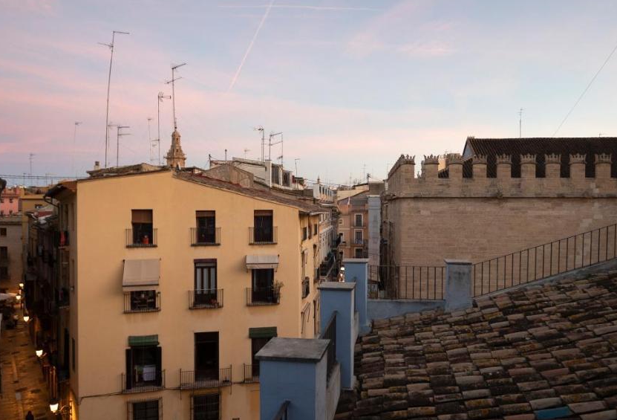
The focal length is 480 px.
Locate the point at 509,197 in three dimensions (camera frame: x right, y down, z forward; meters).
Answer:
(6.82, -0.42, 15.65)

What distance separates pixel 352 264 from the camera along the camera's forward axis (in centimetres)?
800

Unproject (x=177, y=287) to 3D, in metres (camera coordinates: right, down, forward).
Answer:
(-4.28, 2.56, 16.08)

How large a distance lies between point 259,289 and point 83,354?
570cm

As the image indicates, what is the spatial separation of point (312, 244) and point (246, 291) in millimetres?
5596

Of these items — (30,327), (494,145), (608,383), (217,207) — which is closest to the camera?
(608,383)

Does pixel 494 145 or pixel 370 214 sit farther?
pixel 370 214

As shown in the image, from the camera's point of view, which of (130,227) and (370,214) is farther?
(370,214)

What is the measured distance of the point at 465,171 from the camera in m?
18.6

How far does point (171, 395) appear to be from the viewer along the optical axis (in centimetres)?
1582

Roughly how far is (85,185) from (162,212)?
238cm

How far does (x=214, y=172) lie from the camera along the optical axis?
1007 inches

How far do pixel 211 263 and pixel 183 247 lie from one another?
3.49 feet

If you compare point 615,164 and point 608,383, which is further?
point 615,164

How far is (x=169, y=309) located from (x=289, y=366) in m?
13.7

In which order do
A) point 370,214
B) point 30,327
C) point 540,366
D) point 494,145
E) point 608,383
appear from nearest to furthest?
point 608,383 → point 540,366 → point 494,145 → point 370,214 → point 30,327

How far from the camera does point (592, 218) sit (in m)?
15.3

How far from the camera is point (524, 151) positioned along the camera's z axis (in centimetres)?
2211

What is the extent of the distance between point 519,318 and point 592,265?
86.5 inches

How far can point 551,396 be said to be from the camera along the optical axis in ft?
13.8

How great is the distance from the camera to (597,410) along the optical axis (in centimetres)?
374

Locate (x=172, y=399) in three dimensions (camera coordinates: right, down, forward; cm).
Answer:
(-438, 618, 1583)

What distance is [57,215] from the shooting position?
2231cm
